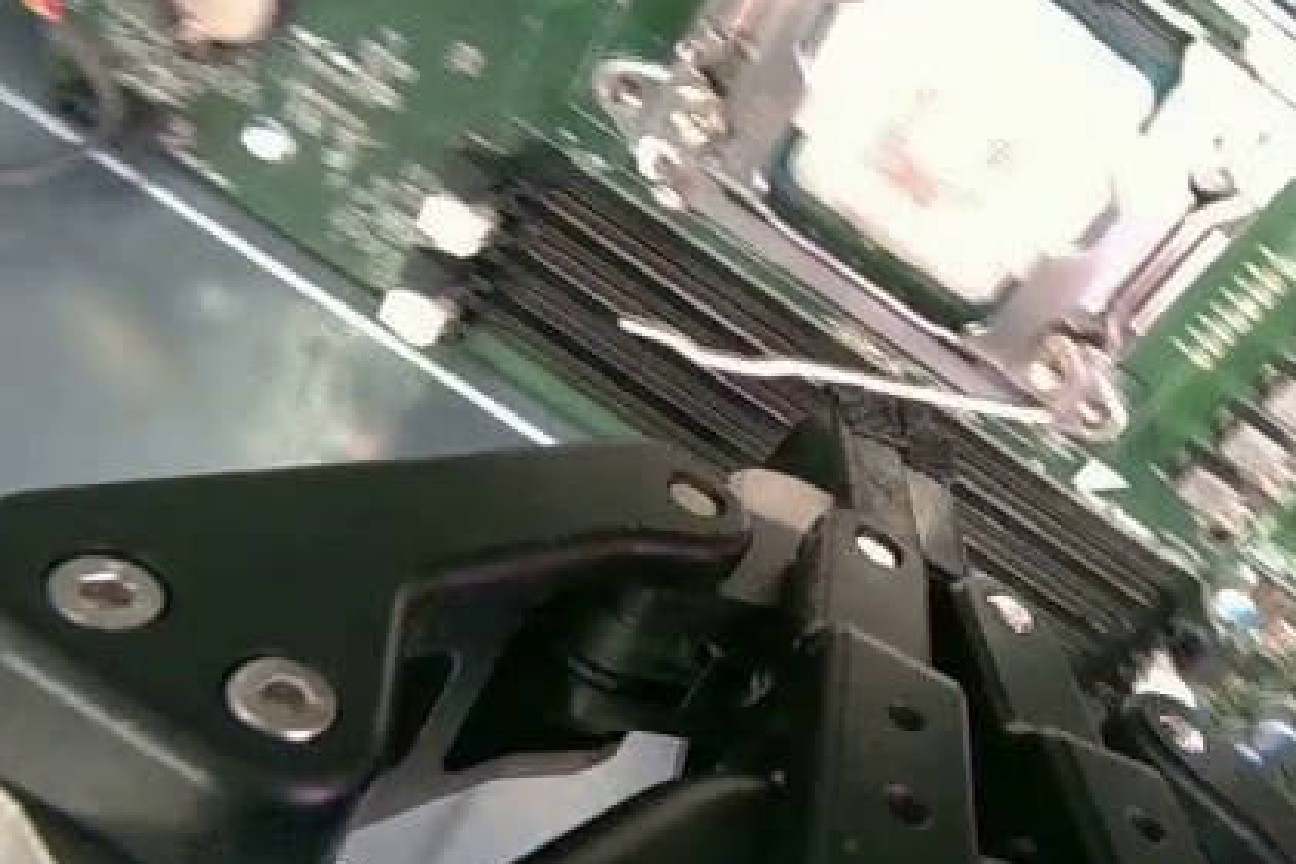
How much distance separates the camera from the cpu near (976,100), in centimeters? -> 17.5cm
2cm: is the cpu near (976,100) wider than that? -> yes
